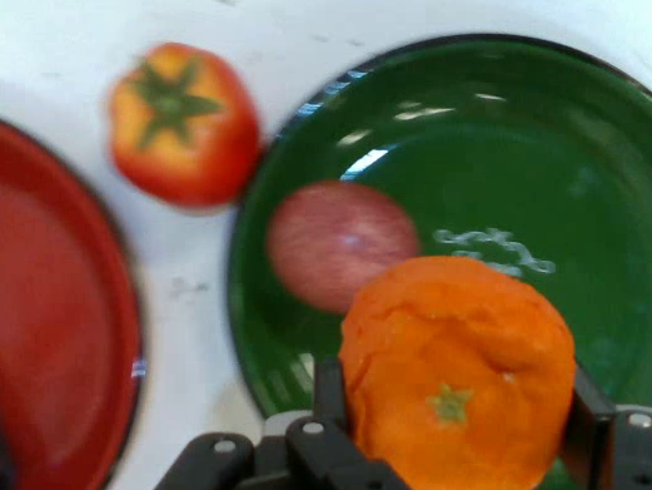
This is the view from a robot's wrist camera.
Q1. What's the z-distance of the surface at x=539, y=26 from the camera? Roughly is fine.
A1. around 0.38 meters

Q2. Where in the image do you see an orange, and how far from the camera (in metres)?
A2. x=456, y=375, 0.15 meters

